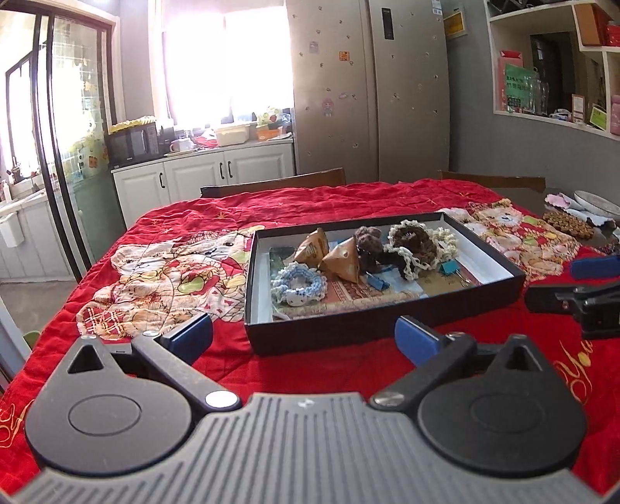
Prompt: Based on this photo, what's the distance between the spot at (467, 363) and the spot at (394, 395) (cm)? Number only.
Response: 4

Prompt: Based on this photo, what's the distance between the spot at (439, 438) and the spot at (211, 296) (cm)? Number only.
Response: 34

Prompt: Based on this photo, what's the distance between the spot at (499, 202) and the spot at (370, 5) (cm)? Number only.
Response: 133

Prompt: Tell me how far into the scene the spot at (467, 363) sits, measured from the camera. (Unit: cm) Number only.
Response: 8

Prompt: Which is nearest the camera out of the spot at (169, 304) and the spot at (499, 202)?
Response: spot at (169, 304)

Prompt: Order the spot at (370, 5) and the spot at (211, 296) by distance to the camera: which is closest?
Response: spot at (211, 296)

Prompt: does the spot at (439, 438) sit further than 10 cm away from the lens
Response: no

